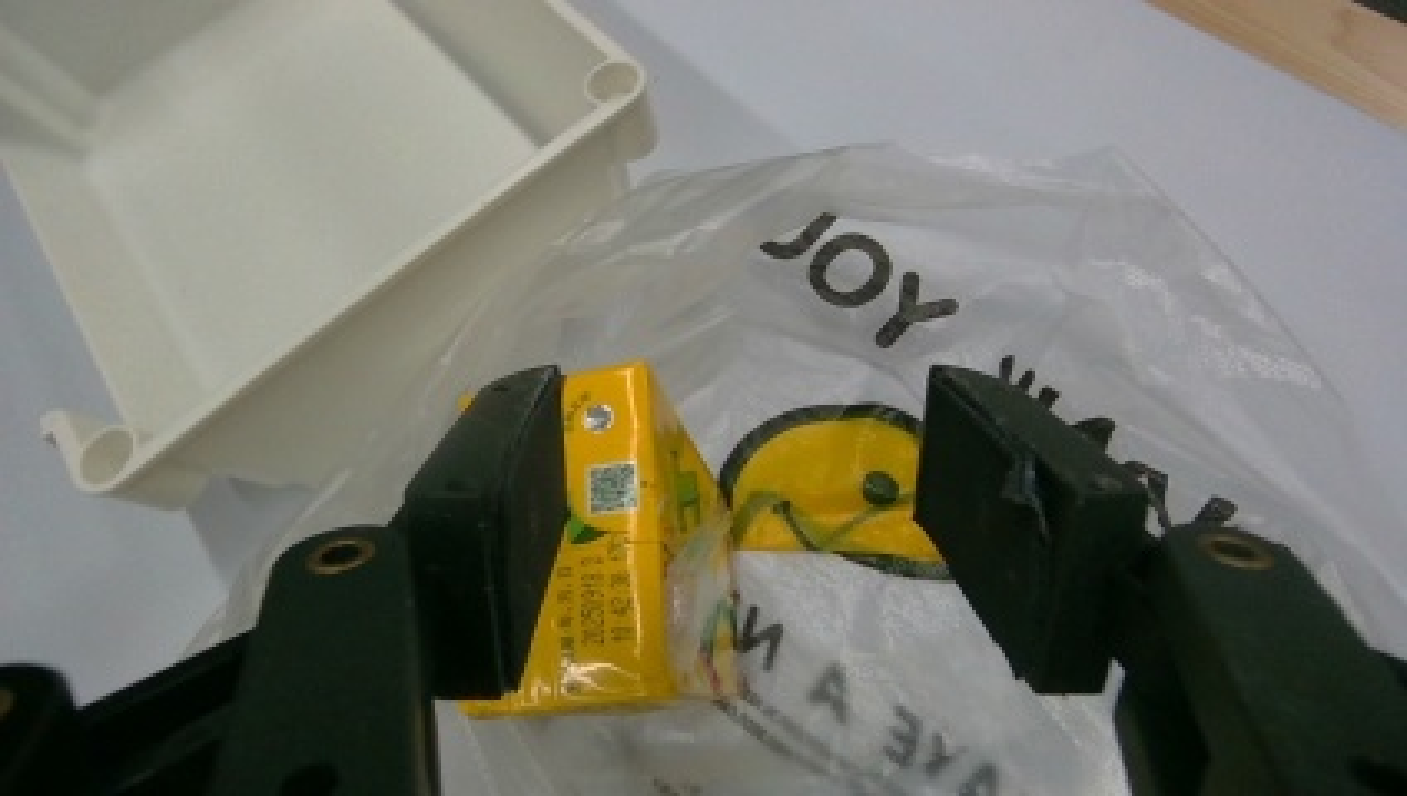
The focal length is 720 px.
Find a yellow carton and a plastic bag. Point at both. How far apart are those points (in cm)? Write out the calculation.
Yellow carton: pixel (632, 638), depth ≈ 12.4 cm
Plastic bag: pixel (804, 273), depth ≈ 25.3 cm
Offset in the image plane ≈ 9.8 cm
Depth offset = 25.3 − 12.4 = 12.9 cm
Straight-line distance = √(offset in the image plane² + depth offset²) = √(9.8² + 12.9²) = 16.2 cm
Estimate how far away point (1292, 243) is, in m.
0.242
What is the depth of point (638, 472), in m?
0.135
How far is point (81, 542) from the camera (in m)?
0.274
